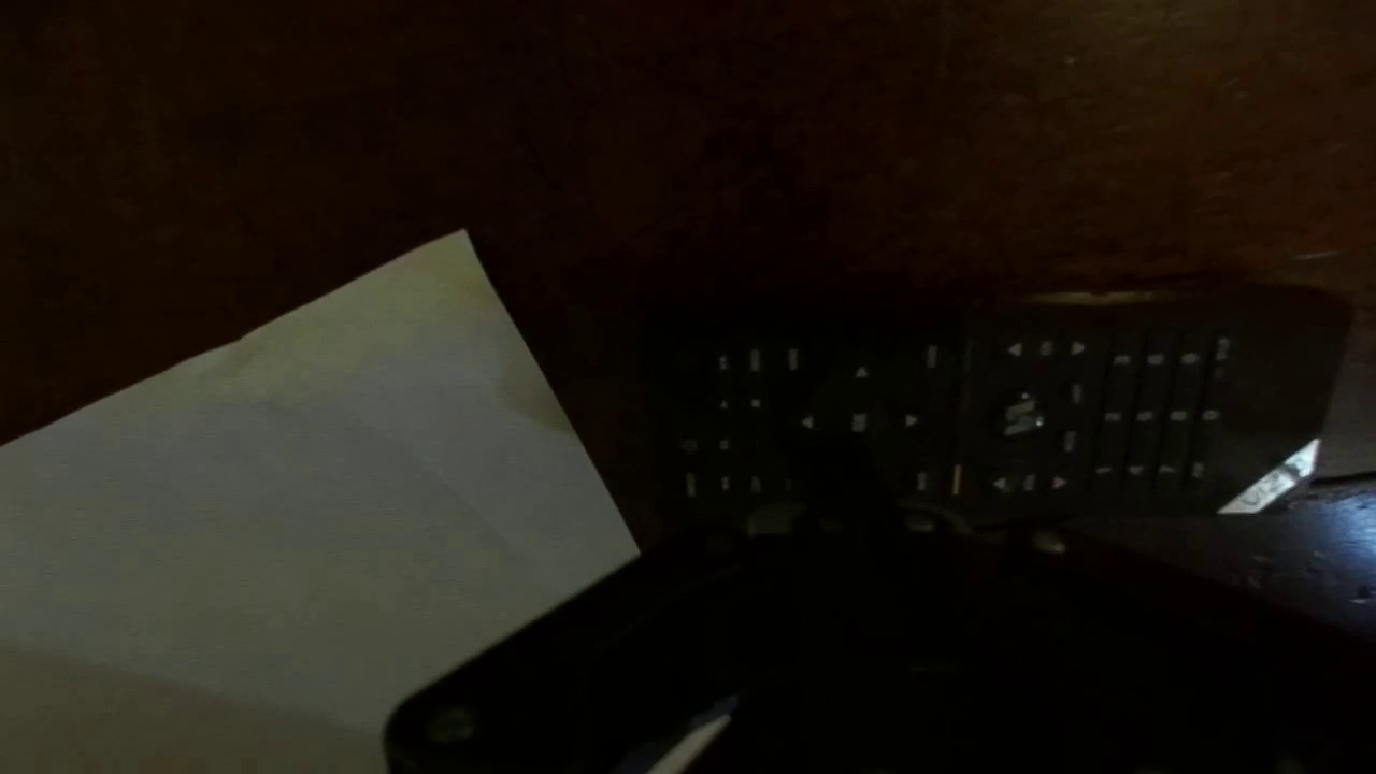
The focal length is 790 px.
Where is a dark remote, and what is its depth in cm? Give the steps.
Location: (1072, 404)
Edges: (668, 422), (1330, 395)
Apparent span = √((1330 - 668)² + (422 - 395)²) = 663 px
True span ≈ 15.2 cm
Depth = focal length · true span / apparent span = 790 · 15.2 / 663 = 18.1 cm
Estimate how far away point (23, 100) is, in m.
0.189
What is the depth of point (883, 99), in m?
0.183
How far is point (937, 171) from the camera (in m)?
0.189
